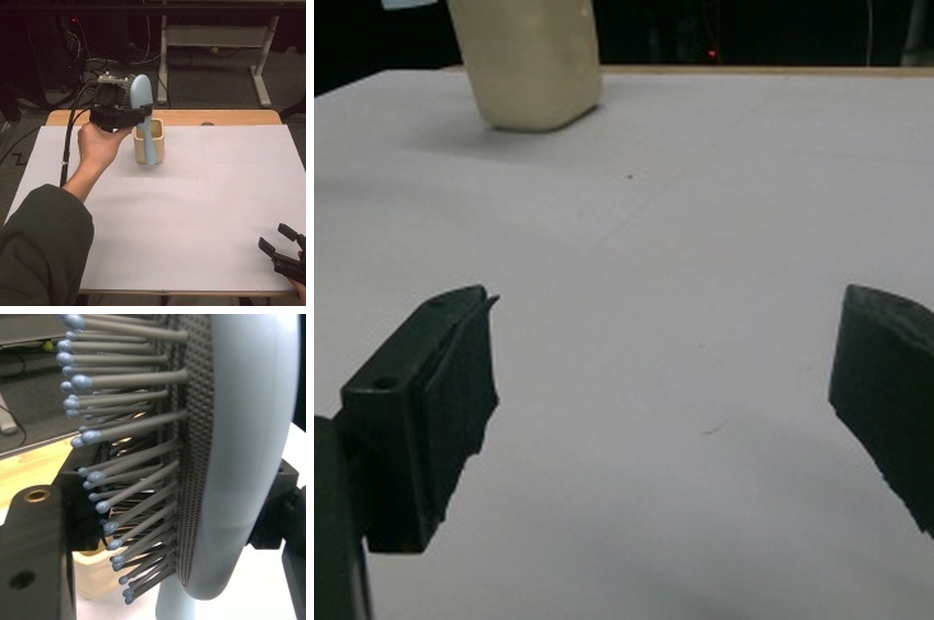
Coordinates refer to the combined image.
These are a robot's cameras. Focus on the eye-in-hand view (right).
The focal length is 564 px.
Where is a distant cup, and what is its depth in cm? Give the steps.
Pixel: (532, 65)
Edge pixels: (465, 65), (599, 65)
Size in the image = 599 - 465 = 134 px
Real size ≈ 9.7 cm
Depth = focal length * real size / size in the image = 564 * 9.7 / 134 = 40.8 cm
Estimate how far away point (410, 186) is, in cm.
36.3
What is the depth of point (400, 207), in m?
0.337
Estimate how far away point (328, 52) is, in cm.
91.8
